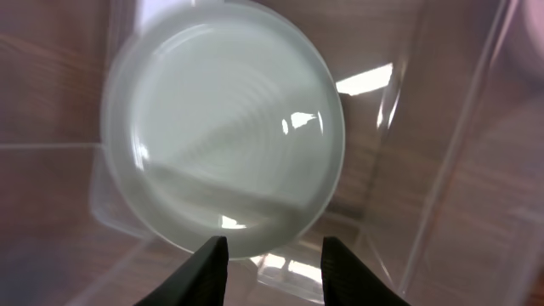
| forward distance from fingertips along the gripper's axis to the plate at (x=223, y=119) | 12.8 cm. |
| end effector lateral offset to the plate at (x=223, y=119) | Left by 3.5 cm. |
